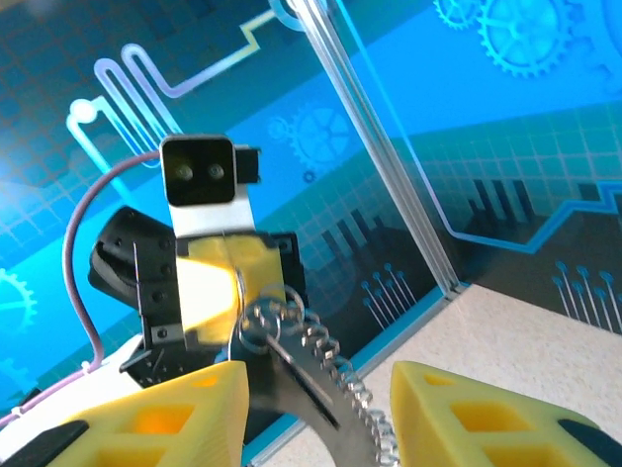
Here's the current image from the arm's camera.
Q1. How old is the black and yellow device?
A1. Can't tell from the photo

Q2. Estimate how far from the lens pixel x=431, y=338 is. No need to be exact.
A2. The z-distance from the camera to pixel x=431, y=338 is 85 cm.

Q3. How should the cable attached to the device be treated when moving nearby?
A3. Keep clear of it and avoid snagging or pulling it.

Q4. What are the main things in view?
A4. Yellow gripper fingers, a robotic device, a cable, printed wall panels, a metal post

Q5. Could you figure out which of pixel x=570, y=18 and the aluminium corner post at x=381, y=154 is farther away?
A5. Of pixel x=570, y=18 and the aluminium corner post at x=381, y=154, the one farther from the camera is the aluminium corner post at x=381, y=154.

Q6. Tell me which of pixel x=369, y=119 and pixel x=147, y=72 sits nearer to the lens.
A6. The nearer to the camera, of pixel x=369, y=119 and pixel x=147, y=72, is pixel x=147, y=72.

